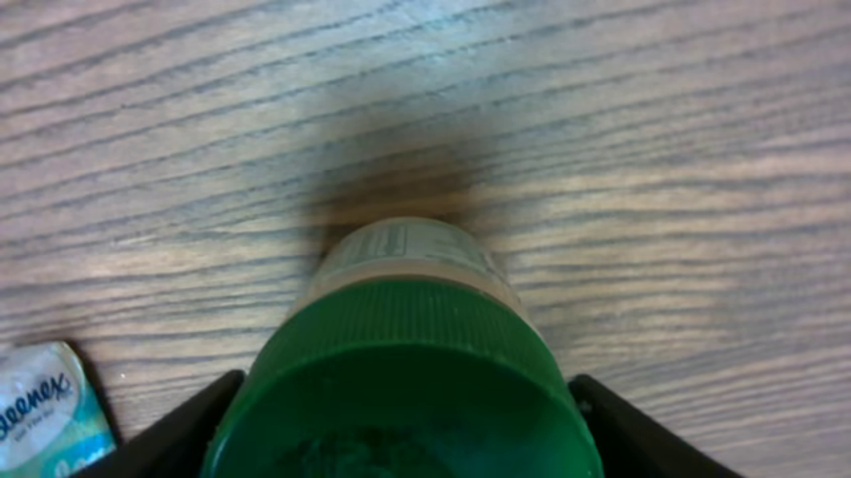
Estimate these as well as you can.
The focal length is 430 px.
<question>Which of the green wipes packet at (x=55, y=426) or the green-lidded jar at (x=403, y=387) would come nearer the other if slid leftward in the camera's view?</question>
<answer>The green-lidded jar</answer>
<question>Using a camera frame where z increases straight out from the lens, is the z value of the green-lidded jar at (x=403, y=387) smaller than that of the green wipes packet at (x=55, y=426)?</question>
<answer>Yes</answer>
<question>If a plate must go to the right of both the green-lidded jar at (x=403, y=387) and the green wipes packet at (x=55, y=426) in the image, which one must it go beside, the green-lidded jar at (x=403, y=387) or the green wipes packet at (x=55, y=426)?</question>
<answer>The green-lidded jar</answer>
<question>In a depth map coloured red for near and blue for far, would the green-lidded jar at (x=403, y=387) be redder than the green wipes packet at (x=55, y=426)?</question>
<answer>Yes</answer>
